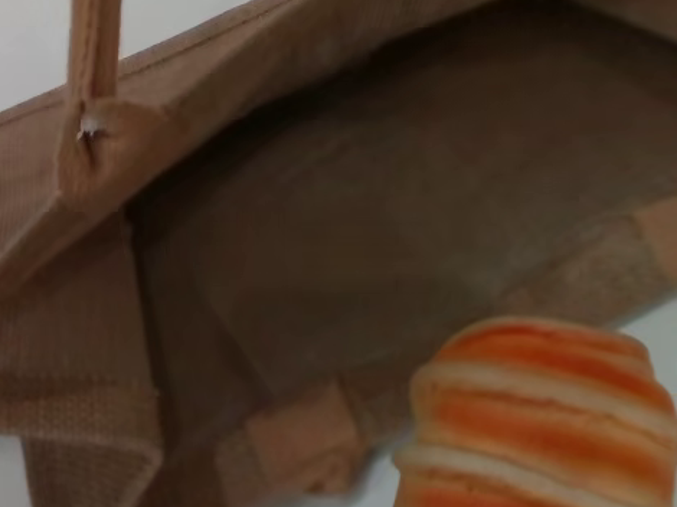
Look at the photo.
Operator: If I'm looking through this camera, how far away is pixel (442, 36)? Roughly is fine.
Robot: The camera is 40 centimeters from pixel (442, 36).
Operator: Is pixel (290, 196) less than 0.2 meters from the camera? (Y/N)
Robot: N
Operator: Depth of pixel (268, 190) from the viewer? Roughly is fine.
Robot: Maybe 37 centimeters.
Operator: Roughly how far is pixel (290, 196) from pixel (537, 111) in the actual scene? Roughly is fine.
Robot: It comes to 11 centimeters.
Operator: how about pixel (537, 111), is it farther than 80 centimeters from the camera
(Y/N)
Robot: N
